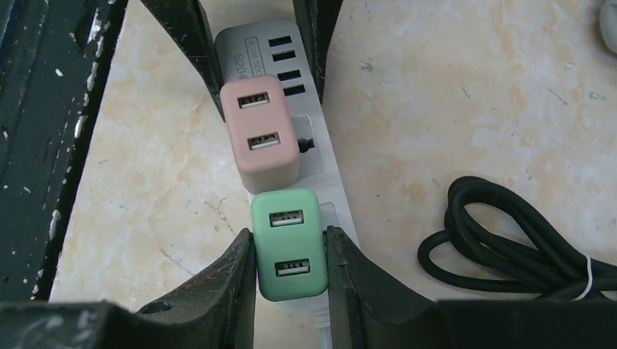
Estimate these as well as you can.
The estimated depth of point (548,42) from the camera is 238 millimetres.
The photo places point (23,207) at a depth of 229 millimetres.
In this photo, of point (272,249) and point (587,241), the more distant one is point (587,241).
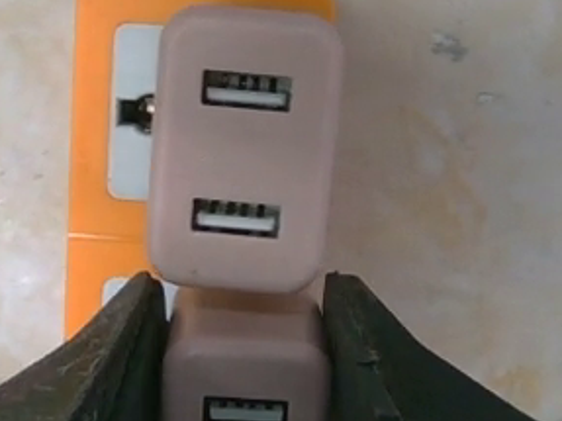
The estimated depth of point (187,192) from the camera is 118 millimetres.
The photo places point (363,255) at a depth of 200 millimetres.
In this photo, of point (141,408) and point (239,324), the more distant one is point (239,324).
